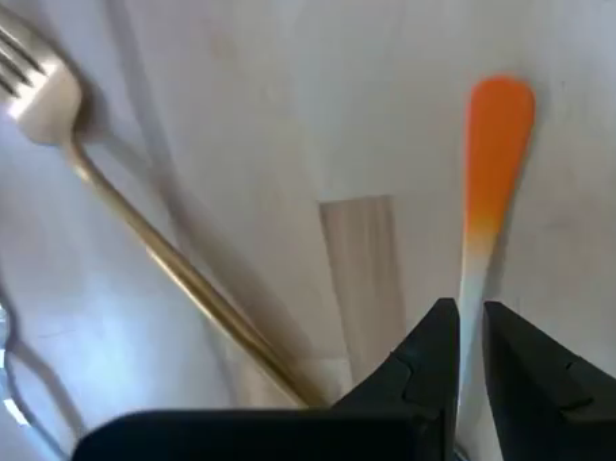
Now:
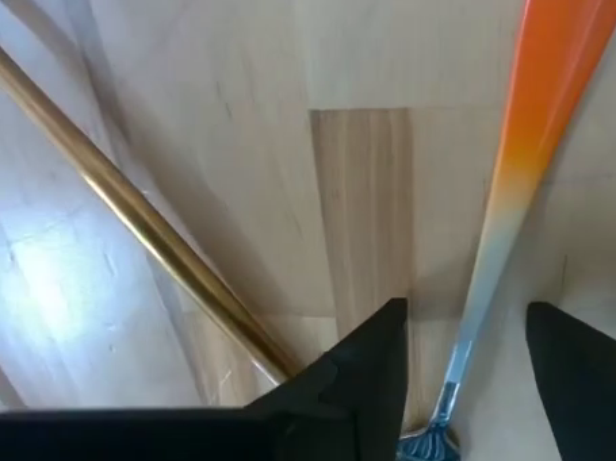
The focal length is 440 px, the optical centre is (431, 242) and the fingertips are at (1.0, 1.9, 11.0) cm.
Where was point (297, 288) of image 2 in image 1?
[317, 336]
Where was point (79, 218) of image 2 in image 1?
[155, 295]
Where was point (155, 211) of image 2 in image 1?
[209, 285]
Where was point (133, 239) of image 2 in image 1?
[194, 309]
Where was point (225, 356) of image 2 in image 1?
[264, 395]
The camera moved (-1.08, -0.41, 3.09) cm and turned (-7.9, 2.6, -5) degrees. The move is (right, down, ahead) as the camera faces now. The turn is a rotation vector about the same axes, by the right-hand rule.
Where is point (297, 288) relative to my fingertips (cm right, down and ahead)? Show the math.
Same point in image 1: (317, 336)
Lens distortion: small
Without the rotation = (317, 336) rotated by (7.9, -2.6, 5) degrees = (293, 264)
Parallax in y = 264 - 288 = -24 px
Pixels from centre = 264 - 242 = 22 px
Depth = (focal length * move down - pixels from centre * move ahead) / parallax = (440 * (-0.41) - 22 * 3.09) / (-24) = (-180.4 - 67.98) / (-24) = -248.38 / (-24) = 10.3 cm
Right of the camera = (x - centre x) * depth / focal length = (297 - 431) * 10.3 / 440 = -3.1 cm
Down from the camera = (y - centre y) * depth / focal length = (288 - 242) * 10.3 / 440 = 1.1 cm
Offset = (right, down, depth) - fingertips = (-3.1, 1.1, 10.3) - (1.0, 1.9, 11.0) = (-4.1, -0.8, -0.7) cm
Between the fingers? maybe
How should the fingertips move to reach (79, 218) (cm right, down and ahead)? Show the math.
Same point in image 1: (155, 295)
Lens distortion: small
Without the rotation = (155, 295) rotated by (7.9, -2.6, 5) degrees = (126, 209)
Parallax in x = 126 - 79 = 47 px
Pixels from centre = 126 - 431 = -305 px
Depth = (focal length * move right - pixels from centre * move ahead) / parallax = (440 * (-1.08) - (-305) * 3.09) / 47 = (-475.2 - (-942.45)) / 47 = 467.25 / 47 = 9.9 cm
Right of the camera: about -8.1 cm
Down from the camera: about -0.6 cm
Offset = (right, down, depth) - fingertips = (-8.1, -0.6, 9.9) - (1.0, 1.9, 11.0) = (-9.1, -2.5, -1.1) cm
Between the fingers? no
